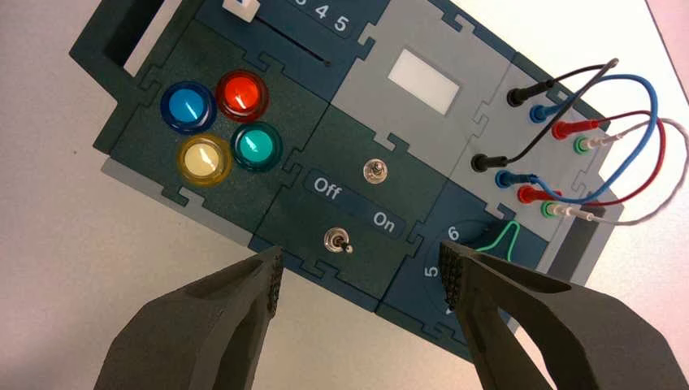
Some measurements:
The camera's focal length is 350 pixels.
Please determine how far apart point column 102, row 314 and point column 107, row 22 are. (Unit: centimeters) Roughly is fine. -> Around 23 cm.
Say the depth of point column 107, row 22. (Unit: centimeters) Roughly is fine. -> Looks like 20 cm.
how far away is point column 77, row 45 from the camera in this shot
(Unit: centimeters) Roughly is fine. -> Roughly 20 cm.
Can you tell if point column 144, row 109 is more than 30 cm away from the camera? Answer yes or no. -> no
